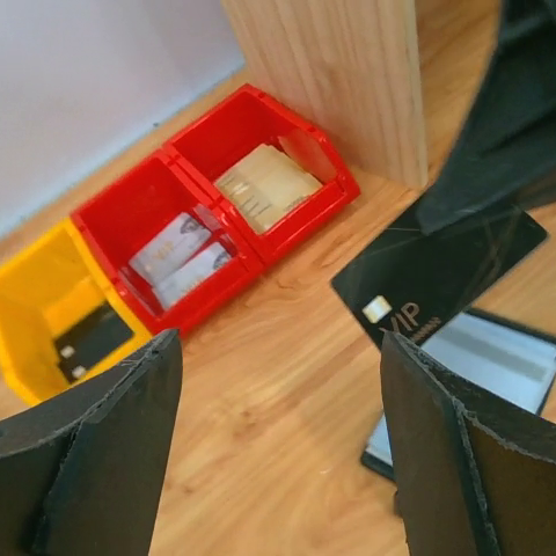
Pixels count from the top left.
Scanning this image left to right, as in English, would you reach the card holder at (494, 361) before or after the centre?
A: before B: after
B
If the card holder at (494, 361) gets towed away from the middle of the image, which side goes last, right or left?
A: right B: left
B
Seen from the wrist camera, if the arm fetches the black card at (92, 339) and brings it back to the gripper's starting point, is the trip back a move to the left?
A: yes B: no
B
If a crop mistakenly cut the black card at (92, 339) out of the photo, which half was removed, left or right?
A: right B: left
B
